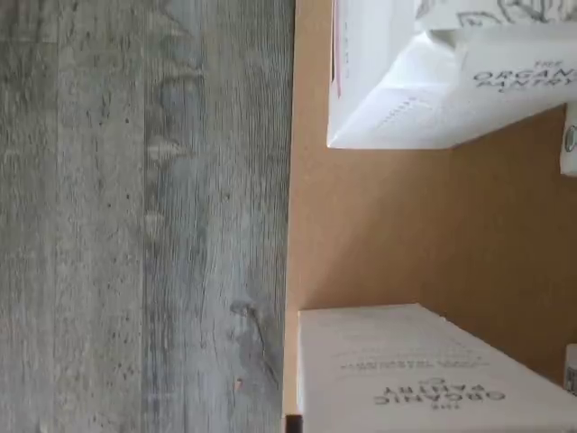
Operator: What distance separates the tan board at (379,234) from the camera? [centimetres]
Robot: 29.3 centimetres
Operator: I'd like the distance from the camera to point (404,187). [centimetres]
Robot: 29.3 centimetres
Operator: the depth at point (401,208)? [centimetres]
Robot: 29.3 centimetres
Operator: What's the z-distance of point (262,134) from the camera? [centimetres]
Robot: 36.2 centimetres
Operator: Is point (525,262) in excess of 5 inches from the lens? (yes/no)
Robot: Yes
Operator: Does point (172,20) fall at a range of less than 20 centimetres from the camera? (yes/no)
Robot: No
